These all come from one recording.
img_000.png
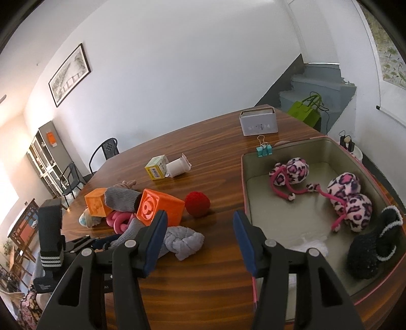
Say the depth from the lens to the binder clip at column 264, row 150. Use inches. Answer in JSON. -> {"value_in": 9.4}
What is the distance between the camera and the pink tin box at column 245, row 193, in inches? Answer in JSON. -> {"value_in": 7.2}
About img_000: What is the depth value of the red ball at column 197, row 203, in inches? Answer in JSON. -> {"value_in": 9.4}
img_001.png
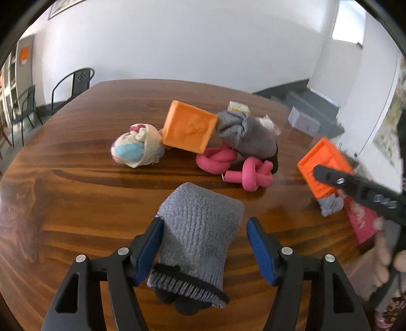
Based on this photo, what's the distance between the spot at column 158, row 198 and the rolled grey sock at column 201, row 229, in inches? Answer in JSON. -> {"value_in": 3.2}
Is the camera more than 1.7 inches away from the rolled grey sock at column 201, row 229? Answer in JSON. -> {"value": true}
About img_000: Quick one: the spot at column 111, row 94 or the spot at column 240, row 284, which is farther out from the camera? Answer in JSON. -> {"value": "spot at column 111, row 94"}
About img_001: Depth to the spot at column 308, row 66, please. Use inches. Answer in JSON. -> {"value_in": 51.4}
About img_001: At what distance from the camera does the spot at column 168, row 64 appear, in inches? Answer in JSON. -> {"value_in": 54.9}
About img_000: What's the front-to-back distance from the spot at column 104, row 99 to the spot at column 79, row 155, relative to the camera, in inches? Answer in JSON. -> {"value_in": 25.1}
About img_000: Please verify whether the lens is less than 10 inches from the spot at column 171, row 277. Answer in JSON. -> {"value": true}
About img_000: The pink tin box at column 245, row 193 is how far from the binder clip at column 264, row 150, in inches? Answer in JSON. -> {"value_in": 3.9}
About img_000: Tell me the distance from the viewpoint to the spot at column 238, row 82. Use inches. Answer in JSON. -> {"value_in": 61.5}
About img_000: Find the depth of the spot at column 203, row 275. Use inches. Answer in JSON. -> {"value_in": 6.5}
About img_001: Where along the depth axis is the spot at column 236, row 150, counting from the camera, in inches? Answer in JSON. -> {"value_in": 8.1}
